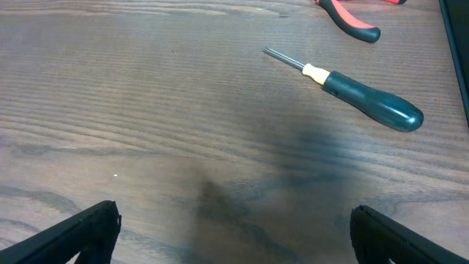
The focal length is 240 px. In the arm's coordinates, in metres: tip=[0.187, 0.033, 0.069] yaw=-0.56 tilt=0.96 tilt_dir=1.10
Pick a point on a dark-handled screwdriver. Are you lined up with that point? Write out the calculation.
Dark-handled screwdriver: pixel (383, 105)
Spot straight below the gripper: (249, 236)
Error right in the image ≈ 0.105 m
Error up in the image ≈ 0.089 m
Image right, in the arm's axes = (cos(yaw), sin(yaw)) = (cos(-0.56), sin(-0.56)) = (0.847, -0.531)
Image up, in the arm's axes = (-sin(yaw), cos(yaw)) = (0.531, 0.847)
Move = error right × image right + error up × image up = 0.105 × (0.847, -0.531) + 0.089 × (0.531, 0.847) = (0.136, 0.020) m
Target = tip + move = (0.187, 0.033) + (0.136, 0.020) = (0.323, 0.053) m
Distance to move = √(0.136² + 0.020²) = 0.137 m
Lined up (within 0.02 m)? 0.137 ≥ 0.02, so no
